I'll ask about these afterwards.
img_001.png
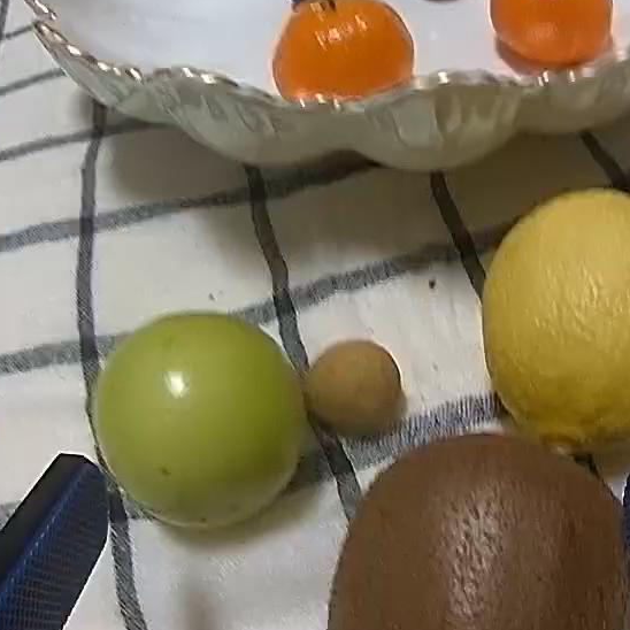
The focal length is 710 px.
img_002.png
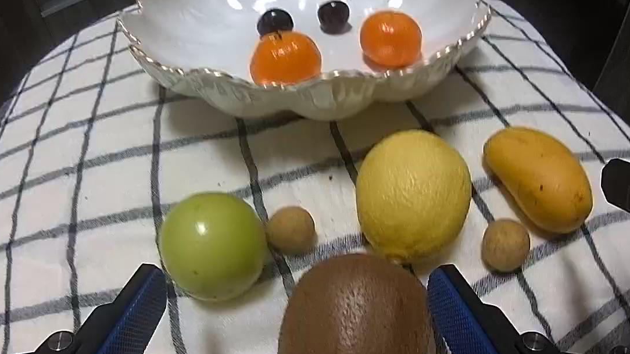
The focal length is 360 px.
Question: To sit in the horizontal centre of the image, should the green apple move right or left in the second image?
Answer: right

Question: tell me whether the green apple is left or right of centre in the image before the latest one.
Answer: left

